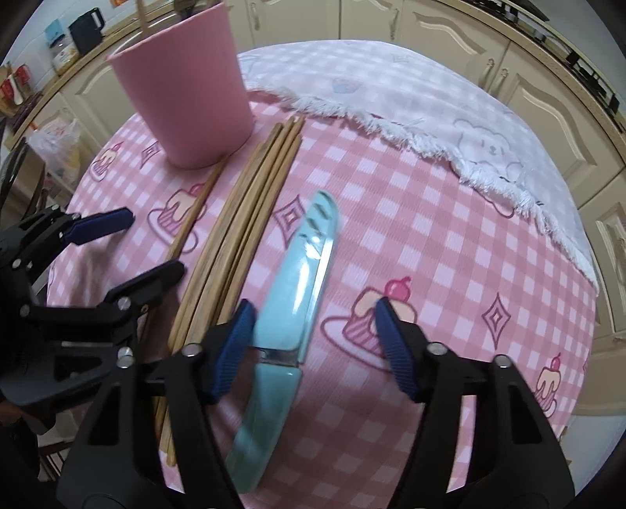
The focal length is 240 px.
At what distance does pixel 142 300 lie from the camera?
0.097 metres

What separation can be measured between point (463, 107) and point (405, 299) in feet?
0.672

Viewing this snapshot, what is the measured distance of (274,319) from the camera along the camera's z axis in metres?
0.113

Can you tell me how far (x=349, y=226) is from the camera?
0.139 m

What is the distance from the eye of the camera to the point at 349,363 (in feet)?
0.363

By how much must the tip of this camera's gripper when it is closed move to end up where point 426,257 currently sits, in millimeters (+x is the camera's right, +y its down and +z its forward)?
(64, -27, 1)

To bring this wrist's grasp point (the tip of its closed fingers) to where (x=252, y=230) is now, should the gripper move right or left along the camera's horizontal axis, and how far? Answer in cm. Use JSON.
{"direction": "left", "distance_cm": 3.7}

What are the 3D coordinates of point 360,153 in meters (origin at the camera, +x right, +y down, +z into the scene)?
(0.032, -0.061, 0.160)

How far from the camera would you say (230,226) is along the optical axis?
0.141 m

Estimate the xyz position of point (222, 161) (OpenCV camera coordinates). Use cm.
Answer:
(-6.8, -5.9, 16.3)

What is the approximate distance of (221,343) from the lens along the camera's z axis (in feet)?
0.273

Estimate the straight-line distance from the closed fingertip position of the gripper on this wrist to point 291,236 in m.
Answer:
0.043

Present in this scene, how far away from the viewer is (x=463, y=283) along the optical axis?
12.3 cm

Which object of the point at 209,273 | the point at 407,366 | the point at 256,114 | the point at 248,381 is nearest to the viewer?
the point at 407,366

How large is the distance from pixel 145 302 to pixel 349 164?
14.9 centimetres

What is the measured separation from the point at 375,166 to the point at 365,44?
222 mm

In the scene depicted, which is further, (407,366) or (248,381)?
(248,381)

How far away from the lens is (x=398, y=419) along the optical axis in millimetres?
96

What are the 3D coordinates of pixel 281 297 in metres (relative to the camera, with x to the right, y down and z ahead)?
(-0.017, 0.028, 0.118)

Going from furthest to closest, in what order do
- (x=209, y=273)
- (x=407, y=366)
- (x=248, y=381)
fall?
1. (x=209, y=273)
2. (x=248, y=381)
3. (x=407, y=366)

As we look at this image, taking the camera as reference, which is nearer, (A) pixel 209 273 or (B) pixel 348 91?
(A) pixel 209 273

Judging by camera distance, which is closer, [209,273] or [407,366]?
[407,366]

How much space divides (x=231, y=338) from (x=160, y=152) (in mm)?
179

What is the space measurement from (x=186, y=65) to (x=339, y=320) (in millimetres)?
160

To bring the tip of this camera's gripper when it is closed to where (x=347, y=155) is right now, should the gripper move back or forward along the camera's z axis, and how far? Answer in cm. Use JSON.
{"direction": "forward", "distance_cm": 3.0}

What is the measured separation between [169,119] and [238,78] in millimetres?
53

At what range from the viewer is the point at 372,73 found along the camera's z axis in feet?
0.663
